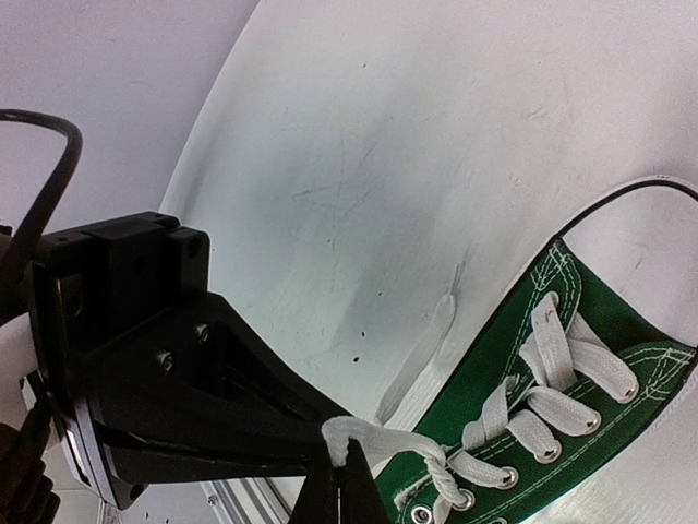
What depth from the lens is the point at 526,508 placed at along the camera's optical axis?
0.11 meters

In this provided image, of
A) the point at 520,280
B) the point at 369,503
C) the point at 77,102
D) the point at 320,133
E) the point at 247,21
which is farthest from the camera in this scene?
the point at 247,21

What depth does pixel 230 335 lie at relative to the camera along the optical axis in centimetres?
12.8

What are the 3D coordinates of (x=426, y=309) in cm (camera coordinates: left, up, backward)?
(-4.9, -2.7, -20.9)

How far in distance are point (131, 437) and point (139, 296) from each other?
0.05 metres

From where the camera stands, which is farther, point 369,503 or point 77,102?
point 77,102

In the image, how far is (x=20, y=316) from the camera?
0.10m

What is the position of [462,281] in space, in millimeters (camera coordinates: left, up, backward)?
(-66, -10, -197)

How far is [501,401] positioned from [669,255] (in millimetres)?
79

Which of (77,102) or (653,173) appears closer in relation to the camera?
(653,173)

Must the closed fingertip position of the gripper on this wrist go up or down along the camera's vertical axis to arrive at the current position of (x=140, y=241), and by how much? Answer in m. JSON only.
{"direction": "up", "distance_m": 0.058}

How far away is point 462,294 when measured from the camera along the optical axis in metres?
0.20

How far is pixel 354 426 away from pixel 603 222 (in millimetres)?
116

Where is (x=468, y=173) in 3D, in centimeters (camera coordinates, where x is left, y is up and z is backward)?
(-7.3, 5.2, -20.5)

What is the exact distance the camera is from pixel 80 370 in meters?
0.08

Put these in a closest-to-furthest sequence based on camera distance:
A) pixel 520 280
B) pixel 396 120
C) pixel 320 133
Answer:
1. pixel 520 280
2. pixel 396 120
3. pixel 320 133

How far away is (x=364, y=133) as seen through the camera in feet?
0.88

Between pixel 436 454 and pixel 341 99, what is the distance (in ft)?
0.90

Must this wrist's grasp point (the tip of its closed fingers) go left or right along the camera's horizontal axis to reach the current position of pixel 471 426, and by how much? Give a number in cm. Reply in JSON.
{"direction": "right", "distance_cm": 4.4}

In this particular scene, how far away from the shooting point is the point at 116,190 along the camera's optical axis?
21.10 inches

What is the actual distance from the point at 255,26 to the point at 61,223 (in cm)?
44.0

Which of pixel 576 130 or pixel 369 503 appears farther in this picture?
pixel 576 130

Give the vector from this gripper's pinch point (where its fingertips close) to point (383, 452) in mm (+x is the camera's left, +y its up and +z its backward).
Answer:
(-10, -6, -9)

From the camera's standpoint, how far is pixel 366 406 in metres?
0.22

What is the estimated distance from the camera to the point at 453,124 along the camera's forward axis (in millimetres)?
217

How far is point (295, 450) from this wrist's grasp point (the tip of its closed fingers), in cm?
1.5
